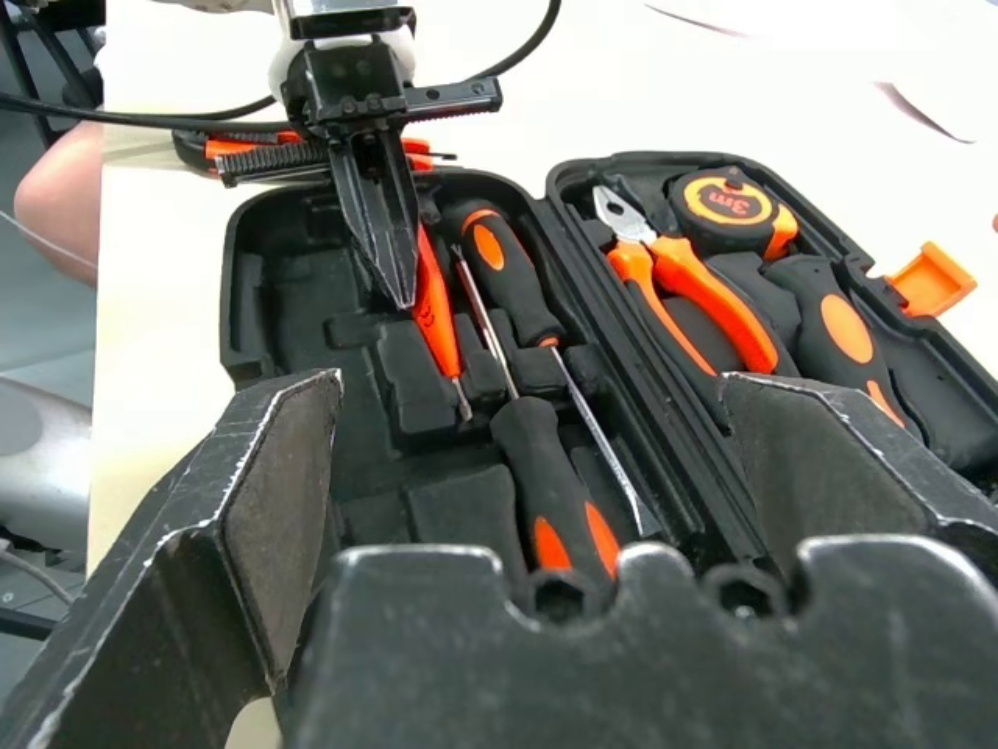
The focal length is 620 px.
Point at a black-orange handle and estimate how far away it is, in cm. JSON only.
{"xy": [569, 534], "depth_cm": 18.6}
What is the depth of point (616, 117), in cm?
40.5
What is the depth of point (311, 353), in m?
0.243
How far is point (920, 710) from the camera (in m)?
0.039
